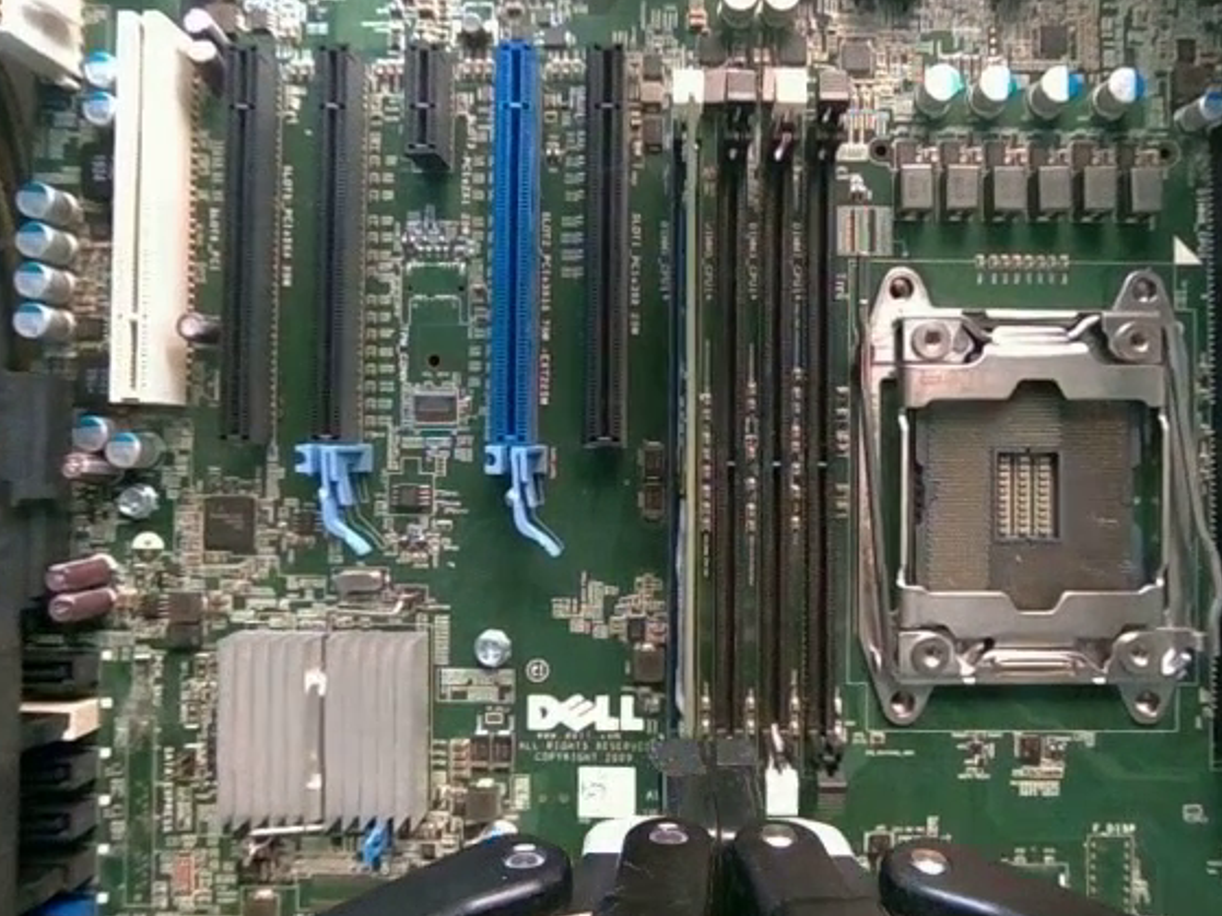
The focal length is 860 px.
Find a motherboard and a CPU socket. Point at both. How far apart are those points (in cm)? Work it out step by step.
Motherboard: pixel (630, 346), depth ≈ 19.8 cm
CPU socket: pixel (1024, 560), depth ≈ 19.3 cm
Offset in the image plane ≈ 10.1 cm
Depth offset = 19.8 - 19.3 = 0.5 cm
Straight-line distance = sqrt(offset in the image plane^2 + depth offset^2) = sqrt(10.1^2 + 0.5^2) = 10.1 cm
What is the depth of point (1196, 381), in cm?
19.7
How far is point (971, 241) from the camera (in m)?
0.197
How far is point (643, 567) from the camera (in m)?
0.196
